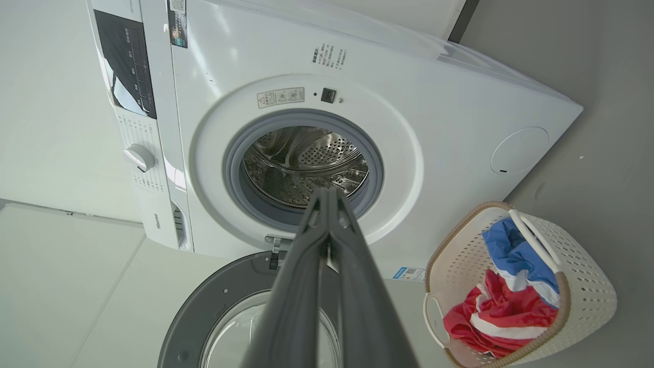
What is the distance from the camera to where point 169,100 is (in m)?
0.415

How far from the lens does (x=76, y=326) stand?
1.033 meters

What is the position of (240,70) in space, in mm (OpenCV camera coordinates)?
(-127, -167, 380)

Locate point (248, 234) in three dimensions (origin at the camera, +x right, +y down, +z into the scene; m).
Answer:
(-0.199, 0.139, 0.663)

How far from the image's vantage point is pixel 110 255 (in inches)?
51.29

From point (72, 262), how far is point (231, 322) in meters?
1.259

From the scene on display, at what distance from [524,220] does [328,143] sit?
63.9cm

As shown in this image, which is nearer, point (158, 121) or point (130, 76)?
point (130, 76)

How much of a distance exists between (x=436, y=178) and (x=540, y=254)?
222 millimetres

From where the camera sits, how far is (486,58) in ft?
2.239

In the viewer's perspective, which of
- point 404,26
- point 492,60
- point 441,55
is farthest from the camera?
point 404,26

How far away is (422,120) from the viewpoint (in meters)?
0.439

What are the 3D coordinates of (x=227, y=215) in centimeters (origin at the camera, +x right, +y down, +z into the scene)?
(-23.8, 8.4, 61.9)

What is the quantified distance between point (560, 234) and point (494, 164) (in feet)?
0.546

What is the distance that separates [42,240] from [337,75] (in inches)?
71.22

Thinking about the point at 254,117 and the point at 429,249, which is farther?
the point at 429,249

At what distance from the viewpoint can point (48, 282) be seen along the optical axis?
3.695 ft

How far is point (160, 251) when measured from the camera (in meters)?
1.364

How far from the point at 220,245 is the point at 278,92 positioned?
1.450ft

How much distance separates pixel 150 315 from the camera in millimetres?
1137

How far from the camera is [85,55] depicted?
910 mm

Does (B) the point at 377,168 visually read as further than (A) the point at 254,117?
Yes

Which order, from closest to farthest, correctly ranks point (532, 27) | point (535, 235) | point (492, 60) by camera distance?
1. point (535, 235)
2. point (532, 27)
3. point (492, 60)
